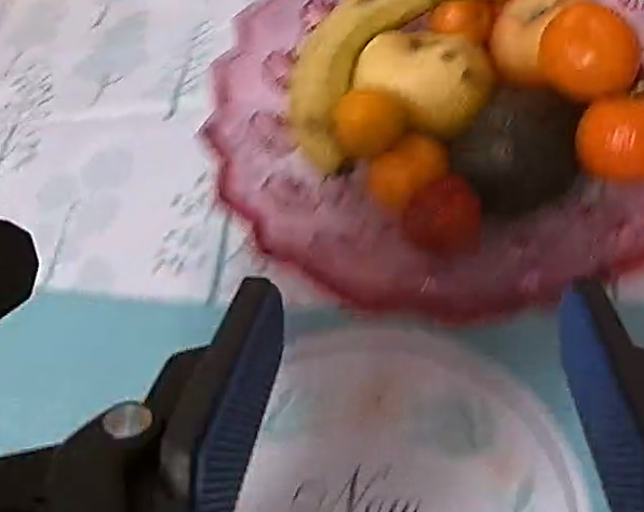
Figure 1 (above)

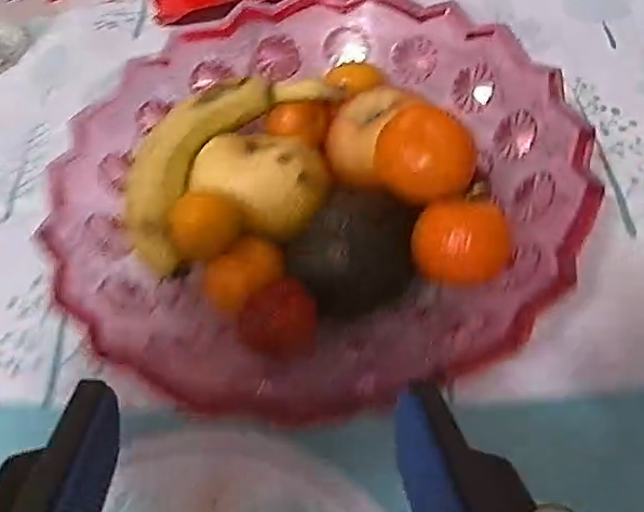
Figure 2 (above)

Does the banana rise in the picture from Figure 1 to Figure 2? no
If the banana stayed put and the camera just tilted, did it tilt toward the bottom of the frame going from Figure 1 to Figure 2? no
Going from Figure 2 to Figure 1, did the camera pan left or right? left
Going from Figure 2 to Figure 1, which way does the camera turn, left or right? left
